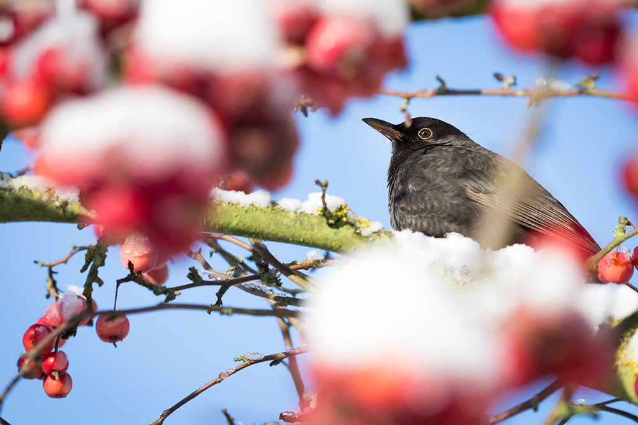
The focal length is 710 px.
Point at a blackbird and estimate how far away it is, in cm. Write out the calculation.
Position in the image: (470, 190)
Edge pixels: (365, 121), (598, 249)
Size in pixels = √((598 − 365)² + (249 − 121)²) = 266 px
Physical size ≈ 19.0 cm
Depth = focal length × physical size ÷ size in pixels = 710 × 19.0 ÷ 266 = 50.7 cm
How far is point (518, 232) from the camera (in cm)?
49.1
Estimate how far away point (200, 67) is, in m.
0.14
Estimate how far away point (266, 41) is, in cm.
14.7
